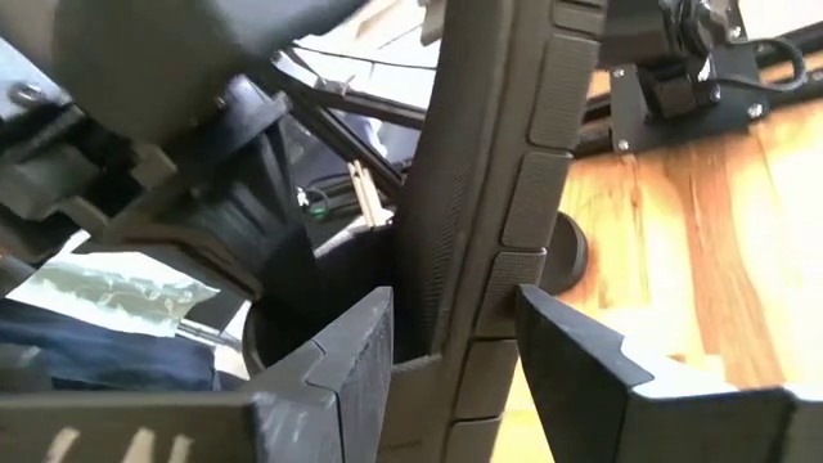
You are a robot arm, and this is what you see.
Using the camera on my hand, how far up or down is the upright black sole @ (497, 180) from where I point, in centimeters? Up by 3.2 cm.
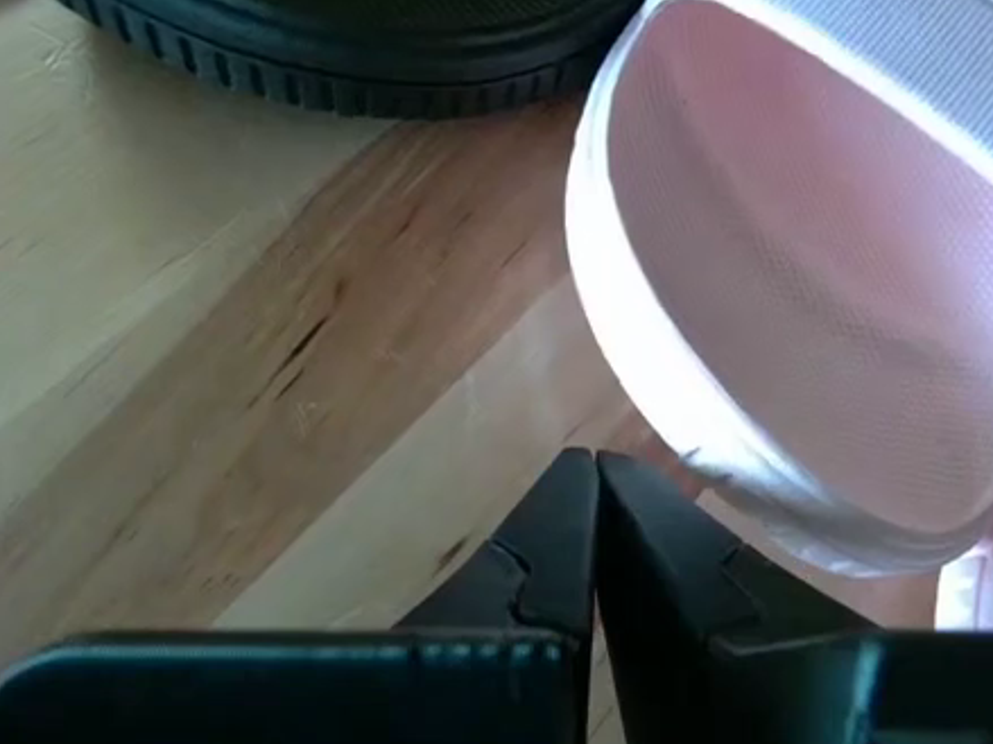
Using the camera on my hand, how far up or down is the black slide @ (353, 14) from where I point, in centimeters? Up by 6.7 cm.
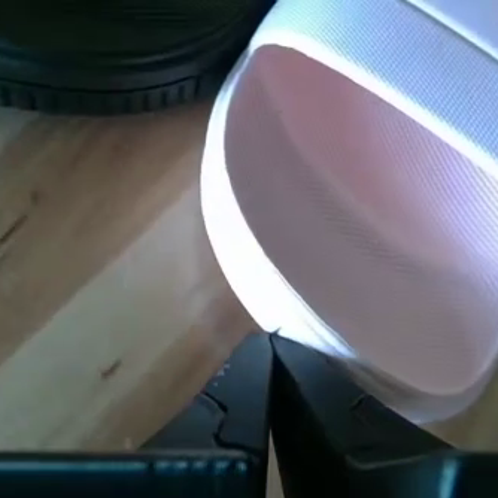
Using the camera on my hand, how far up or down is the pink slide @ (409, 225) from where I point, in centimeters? Up by 2.5 cm.
